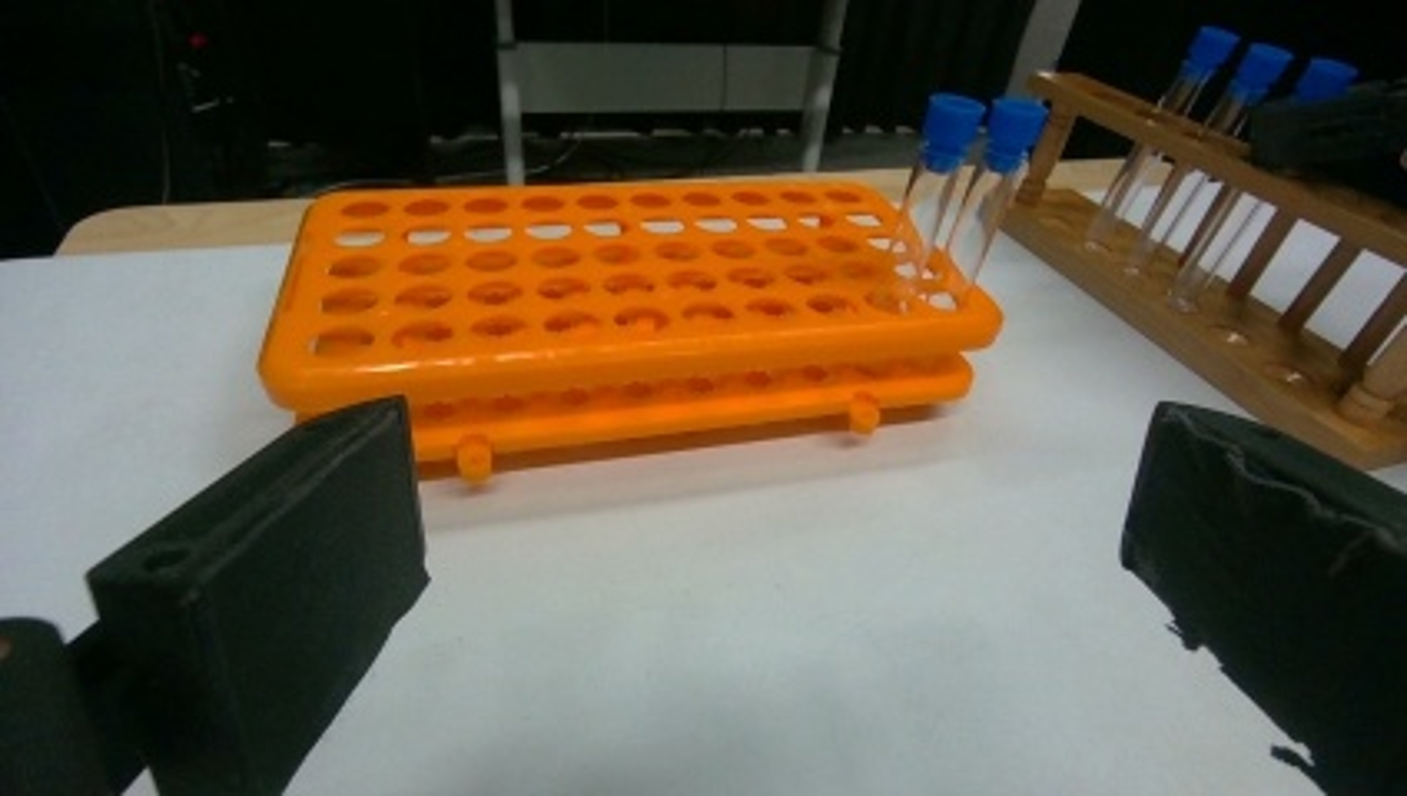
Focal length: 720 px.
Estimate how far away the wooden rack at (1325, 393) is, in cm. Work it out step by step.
Actual size ≈ 8.6 cm
Opposite edges: (1180, 359), (1260, 170)
Size in pixels = √((1260 - 1180)² + (359 - 170)²) = 205 px
Depth = focal length · actual size / size in pixels = 720 · 8.6 / 205 = 30.2 cm
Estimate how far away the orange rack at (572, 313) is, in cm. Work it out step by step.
Actual size ≈ 24.0 cm
Opposite edges: (266, 340), (999, 317)
Size in pixels = √((999 - 266)² + (340 - 317)²) = 733 px
Depth = focal length · actual size / size in pixels = 720 · 24.0 / 733 = 23.6 cm
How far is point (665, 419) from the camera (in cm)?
24.2
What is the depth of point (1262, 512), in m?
0.069
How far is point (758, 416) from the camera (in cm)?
25.3
